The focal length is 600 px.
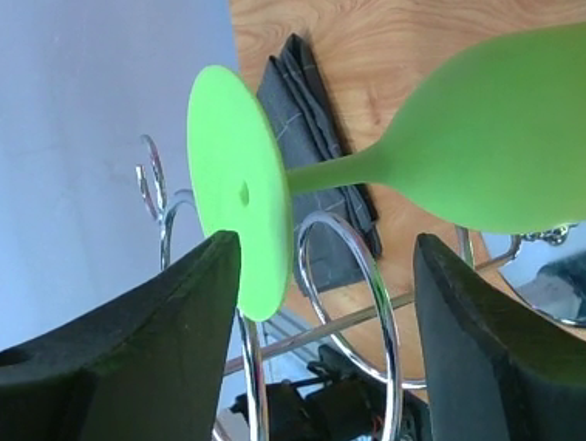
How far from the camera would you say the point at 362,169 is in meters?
0.195

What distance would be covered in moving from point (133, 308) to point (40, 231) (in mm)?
773

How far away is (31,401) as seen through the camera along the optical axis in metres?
0.056

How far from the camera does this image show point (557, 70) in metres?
0.196

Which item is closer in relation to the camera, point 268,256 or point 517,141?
point 268,256

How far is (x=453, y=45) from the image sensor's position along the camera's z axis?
0.421 meters

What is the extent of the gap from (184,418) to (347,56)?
49.5 cm

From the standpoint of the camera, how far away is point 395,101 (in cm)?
50.5

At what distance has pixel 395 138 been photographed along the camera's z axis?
20.4 centimetres

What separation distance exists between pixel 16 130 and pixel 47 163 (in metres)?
0.054

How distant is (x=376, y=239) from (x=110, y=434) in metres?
0.523

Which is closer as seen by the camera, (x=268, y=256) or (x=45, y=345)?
(x=45, y=345)

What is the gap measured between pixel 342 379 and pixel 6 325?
0.440 metres

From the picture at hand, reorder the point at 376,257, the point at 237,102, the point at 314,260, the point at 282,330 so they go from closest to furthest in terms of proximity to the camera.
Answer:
the point at 237,102 → the point at 376,257 → the point at 314,260 → the point at 282,330

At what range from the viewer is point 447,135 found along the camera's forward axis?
19.5cm

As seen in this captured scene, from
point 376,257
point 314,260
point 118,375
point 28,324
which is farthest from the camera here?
point 28,324

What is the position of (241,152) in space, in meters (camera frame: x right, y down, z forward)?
(-0.014, -0.019, 0.172)

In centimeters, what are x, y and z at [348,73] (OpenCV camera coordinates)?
(5.4, -14.0, 56.3)

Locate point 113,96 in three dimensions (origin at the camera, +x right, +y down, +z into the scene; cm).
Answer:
(-23.7, -16.6, 81.5)

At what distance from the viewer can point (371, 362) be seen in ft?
2.187

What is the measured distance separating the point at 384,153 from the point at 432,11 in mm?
277

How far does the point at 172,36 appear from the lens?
83.1 cm

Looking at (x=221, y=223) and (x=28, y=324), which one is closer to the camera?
(x=221, y=223)
